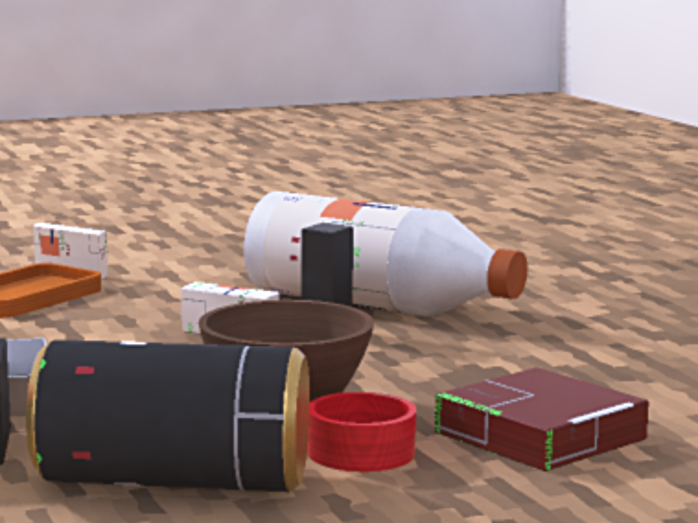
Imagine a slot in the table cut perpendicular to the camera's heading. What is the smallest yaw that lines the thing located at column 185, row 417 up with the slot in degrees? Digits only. 5
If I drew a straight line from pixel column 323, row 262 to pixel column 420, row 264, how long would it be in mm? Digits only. 66
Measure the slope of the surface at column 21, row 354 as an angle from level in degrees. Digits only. 90
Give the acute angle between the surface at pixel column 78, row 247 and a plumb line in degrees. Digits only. 0
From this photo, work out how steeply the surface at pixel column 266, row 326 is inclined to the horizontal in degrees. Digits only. 69
